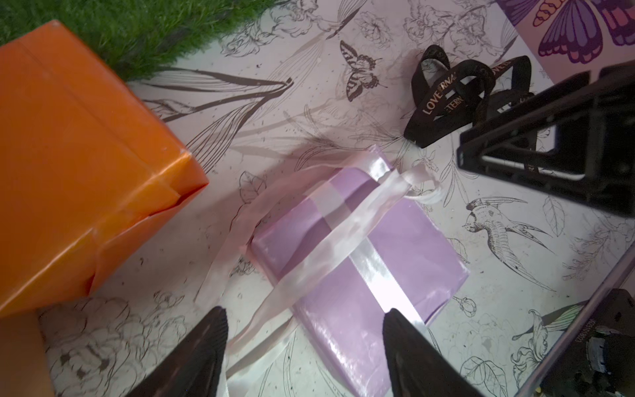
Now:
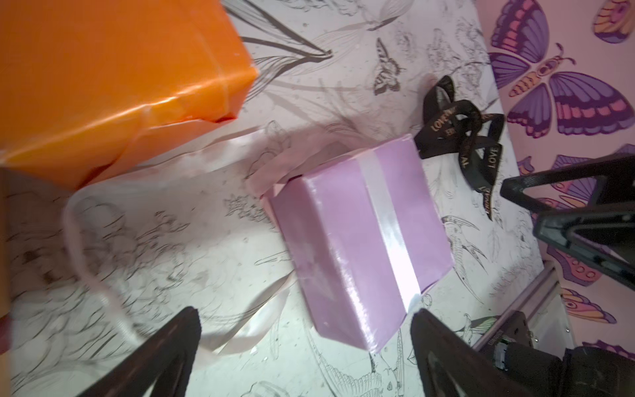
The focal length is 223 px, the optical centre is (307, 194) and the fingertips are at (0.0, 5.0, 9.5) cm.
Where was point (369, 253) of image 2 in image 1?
[345, 295]
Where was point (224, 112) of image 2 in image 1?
[176, 197]
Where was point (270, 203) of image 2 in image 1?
[252, 256]
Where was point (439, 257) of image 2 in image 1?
[444, 273]
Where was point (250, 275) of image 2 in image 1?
[251, 329]
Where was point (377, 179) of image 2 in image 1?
[339, 211]
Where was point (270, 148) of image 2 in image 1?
[246, 199]
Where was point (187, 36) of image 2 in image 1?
[117, 153]
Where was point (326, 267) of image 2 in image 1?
[302, 320]
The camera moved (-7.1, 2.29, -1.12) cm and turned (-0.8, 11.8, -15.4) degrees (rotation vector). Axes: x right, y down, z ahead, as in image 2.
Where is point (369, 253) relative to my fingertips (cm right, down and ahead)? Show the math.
Same point in image 1: (345, 295)
Lens distortion: small
Without the rotation = (345, 295) rotated by (0.8, -11.8, 15.4) degrees = (272, 291)
Parallax in x = 272 − 369 = -97 px
Pixels from centre = 272 − 307 = -35 px
Depth = (focal length × move right − pixels from centre × move ahead) ÷ parallax = (223 × (-7.1) − (-35) × (-1.12)) ÷ (-97) = (-1583.3 − 39.2) ÷ (-97) = -1622.5 ÷ (-97) = 16.7 cm
Right of the camera ≈ 4.7 cm
Down from the camera ≈ 4.1 cm
From the fingertips = (right, down, depth) − fingertips = (4.7, 4.1, 16.7) − (0.0, 5.0, 9.5) = (4.7, -0.9, 7.2) cm
Is that point where the fingertips would close? no
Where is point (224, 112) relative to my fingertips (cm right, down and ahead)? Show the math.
Same point in image 1: (176, 197)
Lens distortion: small
Without the rotation = (176, 197) rotated by (0.8, -11.8, 15.4) degrees = (110, 147)
Parallax in x = 110 − 224 = -114 px
Pixels from centre = 110 − 307 = -197 px
Depth = (focal length × move right − pixels from centre × move ahead) ÷ parallax = (223 × (-7.1) − (-197) × (-1.12)) ÷ (-114) = (-1583.3 − 220.64) ÷ (-114) = -1803.94 ÷ (-114) = 15.8 cm
Right of the camera ≈ -5.9 cm
Down from the camera ≈ -5.4 cm
From the fingertips = (right, down, depth) − fingertips = (-5.9, -5.4, 15.8) − (0.0, 5.0, 9.5) = (-5.9, -10.4, 6.3) cm
Is that point where the fingertips would close? no
